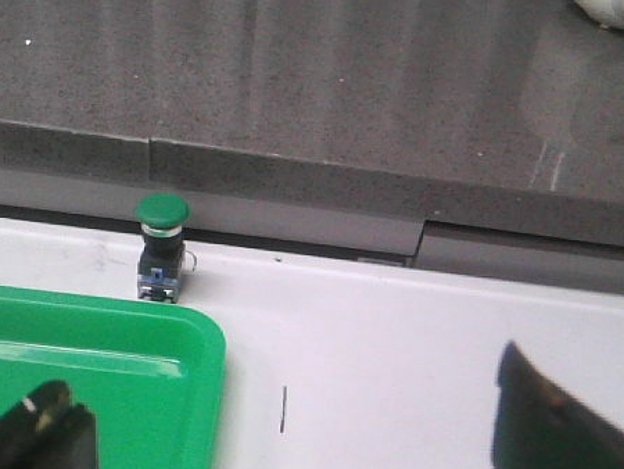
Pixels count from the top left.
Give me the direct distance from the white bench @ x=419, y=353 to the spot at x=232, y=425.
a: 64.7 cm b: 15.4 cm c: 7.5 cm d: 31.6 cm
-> b
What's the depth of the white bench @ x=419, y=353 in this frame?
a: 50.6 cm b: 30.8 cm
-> a
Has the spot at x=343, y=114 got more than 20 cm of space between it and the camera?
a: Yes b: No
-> a
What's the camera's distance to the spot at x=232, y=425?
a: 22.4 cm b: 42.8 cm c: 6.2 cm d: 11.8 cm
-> b
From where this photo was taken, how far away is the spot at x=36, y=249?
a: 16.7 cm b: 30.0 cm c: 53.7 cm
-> c
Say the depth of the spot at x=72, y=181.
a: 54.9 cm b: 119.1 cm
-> a
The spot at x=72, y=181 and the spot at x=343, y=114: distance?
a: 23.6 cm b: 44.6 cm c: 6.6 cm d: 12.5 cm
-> a
